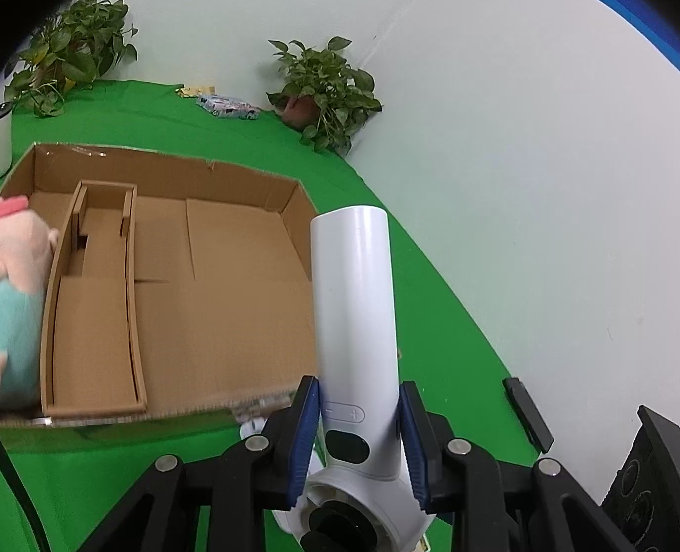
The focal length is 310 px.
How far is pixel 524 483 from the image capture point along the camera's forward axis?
55 millimetres

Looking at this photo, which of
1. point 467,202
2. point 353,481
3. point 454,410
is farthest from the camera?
point 467,202

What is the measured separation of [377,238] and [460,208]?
2.245 feet

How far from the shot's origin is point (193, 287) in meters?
0.318

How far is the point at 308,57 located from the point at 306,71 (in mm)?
94

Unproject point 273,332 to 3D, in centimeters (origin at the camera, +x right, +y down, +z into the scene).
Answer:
(-7.6, 6.3, 33.6)

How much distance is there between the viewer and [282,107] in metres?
1.048

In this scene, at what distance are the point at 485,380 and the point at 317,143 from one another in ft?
2.730

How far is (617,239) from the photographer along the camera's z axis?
0.409 meters

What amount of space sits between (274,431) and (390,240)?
2.208 ft

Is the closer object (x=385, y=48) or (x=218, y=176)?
(x=218, y=176)

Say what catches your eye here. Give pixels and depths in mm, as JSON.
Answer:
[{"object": "white handheld fan", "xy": [356, 320], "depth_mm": 103}, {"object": "open cardboard box", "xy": [197, 280], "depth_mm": 329}, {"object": "small packet", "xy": [230, 105], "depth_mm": 794}]

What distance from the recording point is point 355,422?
99 mm

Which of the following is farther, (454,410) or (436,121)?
(436,121)

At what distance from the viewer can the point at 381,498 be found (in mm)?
85

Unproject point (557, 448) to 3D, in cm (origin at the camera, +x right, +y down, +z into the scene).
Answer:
(47.4, 36.6, 45.9)

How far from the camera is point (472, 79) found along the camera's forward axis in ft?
2.179

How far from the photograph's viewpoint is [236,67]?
0.880m
